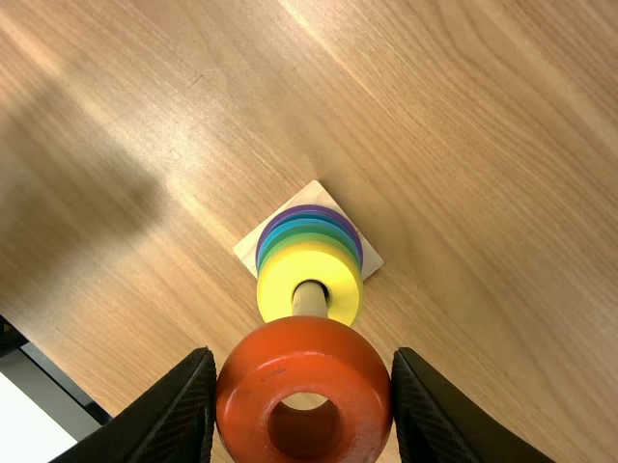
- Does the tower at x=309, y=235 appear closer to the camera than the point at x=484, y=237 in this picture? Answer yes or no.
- yes
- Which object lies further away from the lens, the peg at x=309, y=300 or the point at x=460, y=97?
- the point at x=460, y=97
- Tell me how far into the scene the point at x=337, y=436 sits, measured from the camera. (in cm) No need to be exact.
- 9 centimetres
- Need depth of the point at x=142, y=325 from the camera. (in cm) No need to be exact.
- 31 centimetres
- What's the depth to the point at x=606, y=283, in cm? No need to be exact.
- 31 centimetres
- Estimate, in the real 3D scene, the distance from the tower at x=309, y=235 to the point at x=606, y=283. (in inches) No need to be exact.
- 11 inches
